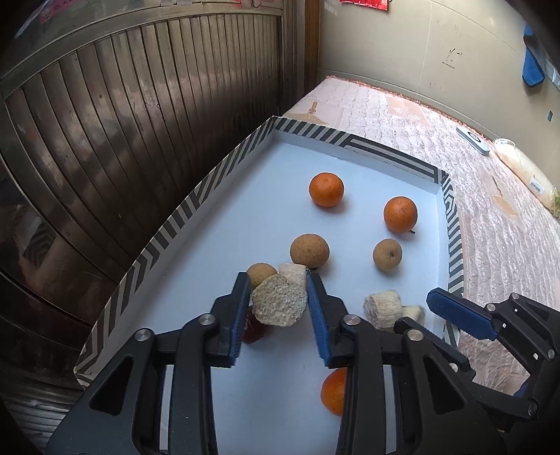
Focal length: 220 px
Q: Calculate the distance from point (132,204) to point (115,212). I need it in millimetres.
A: 29 mm
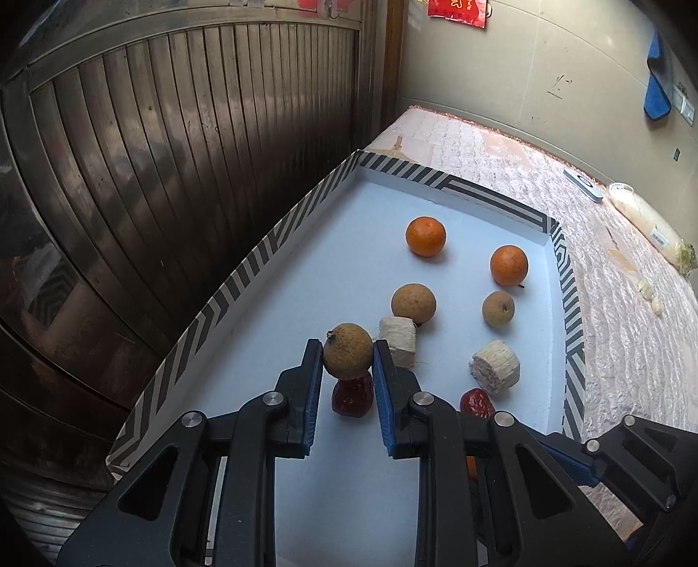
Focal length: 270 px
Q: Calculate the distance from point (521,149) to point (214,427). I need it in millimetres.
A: 631 mm
